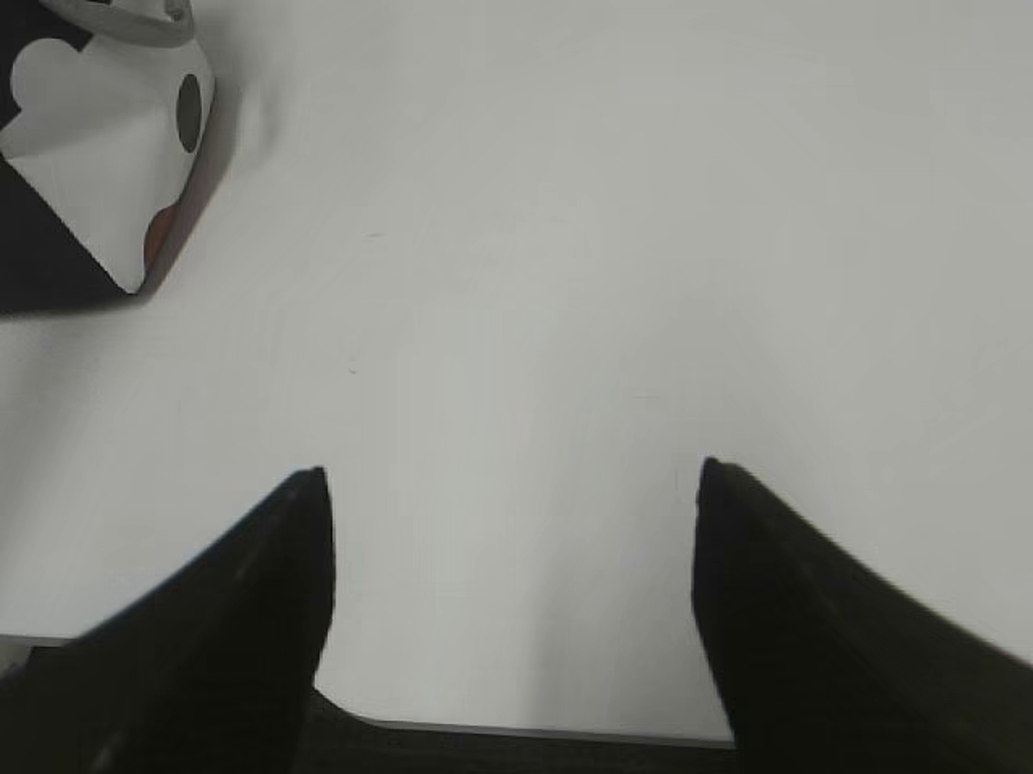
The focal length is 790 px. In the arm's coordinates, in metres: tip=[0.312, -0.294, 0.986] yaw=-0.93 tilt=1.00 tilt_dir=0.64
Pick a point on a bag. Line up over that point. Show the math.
Bag: at (105, 84)
Spot straight below the gripper: (509, 734)
Gap right in the picture ≈ -0.206 m
Gap up in the picture ≈ 0.309 m
Picture right, in the arm's axes = (cos(yaw), sin(yaw)) = (cos(-0.93), sin(-0.93)) = (0.598, -0.802)
Picture up, in the arm's axes = (-sin(yaw), cos(yaw)) = (0.802, 0.598)
Move = gap right × picture right + gap up × picture up = -0.206 × (0.598, -0.802) + 0.309 × (0.802, 0.598) = (0.125, 0.350) m
Goal = tip + move = (0.312, -0.294) + (0.125, 0.350) = (0.437, 0.056) m
Distance to move = √(0.125² + 0.350²) = 0.372 m
Lined up before moving (within 0.02 m)? 0.372 ≥ 0.02, so no
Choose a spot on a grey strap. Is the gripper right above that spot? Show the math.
Grey strap: at (123, 24)
Spot straight below the gripper: (509, 734)
Gap right in the picture ≈ -0.190 m
Gap up in the picture ≈ 0.322 m
Picture right, in the arm's axes = (cos(yaw), sin(yaw)) = (cos(-0.93), sin(-0.93)) = (0.598, -0.802)
Picture up, in the arm's axes = (-sin(yaw), cos(yaw)) = (0.802, 0.598)
Move = gap right × picture right + gap up × picture up = -0.190 × (0.598, -0.802) + 0.322 × (0.802, 0.598) = (0.145, 0.345) m
Goal = tip + move = (0.312, -0.294) + (0.145, 0.345) = (0.457, 0.051) m
Distance to move = √(0.145² + 0.345²) = 0.374 m
Lined up (within 0.02 m)? 0.374 ≥ 0.02, so no
